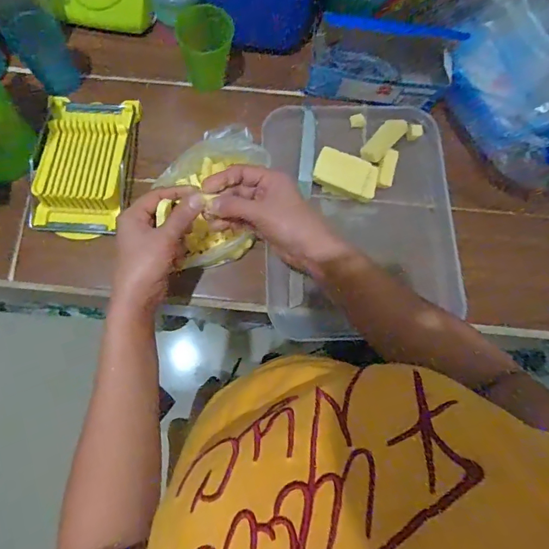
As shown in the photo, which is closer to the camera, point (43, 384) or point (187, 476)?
point (187, 476)

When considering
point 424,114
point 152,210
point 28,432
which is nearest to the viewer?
point 152,210

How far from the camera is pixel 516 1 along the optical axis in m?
0.508

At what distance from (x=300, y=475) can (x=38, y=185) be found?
1.424 feet

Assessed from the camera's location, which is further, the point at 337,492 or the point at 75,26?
the point at 75,26

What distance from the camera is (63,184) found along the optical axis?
0.477 m

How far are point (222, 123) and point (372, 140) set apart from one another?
20.1 cm

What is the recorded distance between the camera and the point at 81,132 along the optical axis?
1.648 feet

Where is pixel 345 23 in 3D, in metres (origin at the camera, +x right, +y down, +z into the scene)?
(0.087, -0.319, 0.509)

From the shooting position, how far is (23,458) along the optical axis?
612mm

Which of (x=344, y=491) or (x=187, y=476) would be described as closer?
(x=344, y=491)

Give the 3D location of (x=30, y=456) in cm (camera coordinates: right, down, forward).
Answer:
(-38.1, 27.9, 62.2)

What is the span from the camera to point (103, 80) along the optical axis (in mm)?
541

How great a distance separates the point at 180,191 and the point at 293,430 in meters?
0.239

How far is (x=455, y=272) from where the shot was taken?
53.6cm

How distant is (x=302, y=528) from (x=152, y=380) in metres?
0.203

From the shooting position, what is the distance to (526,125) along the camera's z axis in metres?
0.492

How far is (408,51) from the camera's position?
0.520m

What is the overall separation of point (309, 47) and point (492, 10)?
0.219 meters

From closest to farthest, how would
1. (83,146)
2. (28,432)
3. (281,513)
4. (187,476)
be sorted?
(281,513), (187,476), (83,146), (28,432)

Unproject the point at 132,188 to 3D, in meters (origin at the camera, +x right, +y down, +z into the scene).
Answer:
(-0.191, -0.116, 0.522)

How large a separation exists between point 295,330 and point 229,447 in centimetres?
24.1

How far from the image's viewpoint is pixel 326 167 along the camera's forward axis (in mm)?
525
